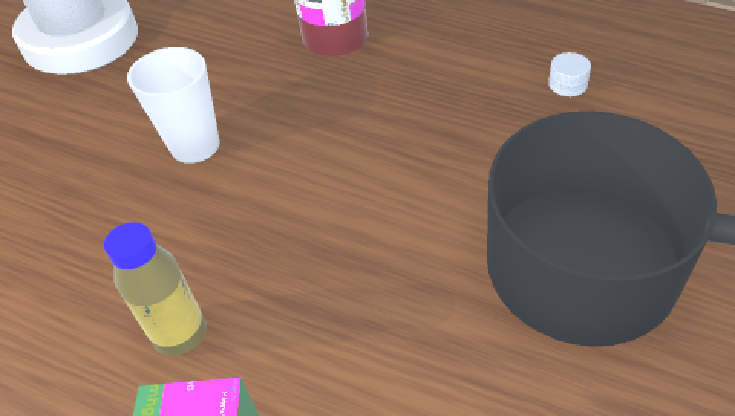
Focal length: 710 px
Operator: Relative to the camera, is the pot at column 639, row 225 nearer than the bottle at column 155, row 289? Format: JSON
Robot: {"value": false}
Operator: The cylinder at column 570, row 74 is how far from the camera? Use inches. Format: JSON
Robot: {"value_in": 27.7}
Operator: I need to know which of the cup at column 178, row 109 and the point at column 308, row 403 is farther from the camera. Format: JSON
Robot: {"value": "cup at column 178, row 109"}
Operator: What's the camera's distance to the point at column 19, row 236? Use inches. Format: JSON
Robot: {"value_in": 26.2}
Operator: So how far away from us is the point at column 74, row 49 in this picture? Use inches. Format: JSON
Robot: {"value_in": 30.9}
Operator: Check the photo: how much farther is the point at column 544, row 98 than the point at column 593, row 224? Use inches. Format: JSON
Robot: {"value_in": 4.6}
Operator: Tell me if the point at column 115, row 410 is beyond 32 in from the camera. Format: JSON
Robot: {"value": false}
